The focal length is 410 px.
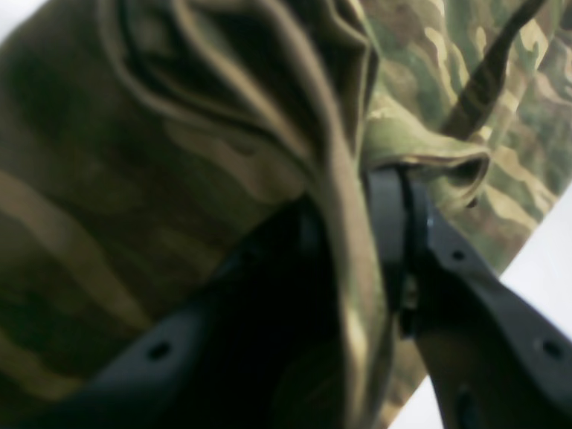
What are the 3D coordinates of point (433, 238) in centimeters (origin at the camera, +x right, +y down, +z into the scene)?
(3.3, 0.5, 8.7)

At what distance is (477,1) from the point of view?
18.1cm

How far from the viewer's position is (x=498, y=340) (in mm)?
60

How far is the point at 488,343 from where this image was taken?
0.209 ft

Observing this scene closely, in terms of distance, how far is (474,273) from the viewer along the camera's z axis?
2.93 inches

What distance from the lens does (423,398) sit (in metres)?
0.184

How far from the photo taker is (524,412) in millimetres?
54

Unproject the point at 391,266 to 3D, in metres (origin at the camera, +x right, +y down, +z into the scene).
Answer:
(0.025, 0.012, 0.091)

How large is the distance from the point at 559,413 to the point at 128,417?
2.16 inches

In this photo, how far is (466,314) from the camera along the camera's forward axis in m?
0.071

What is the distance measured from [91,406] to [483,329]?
5.9 cm

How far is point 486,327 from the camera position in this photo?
0.212 ft

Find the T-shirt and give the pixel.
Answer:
[62,191]
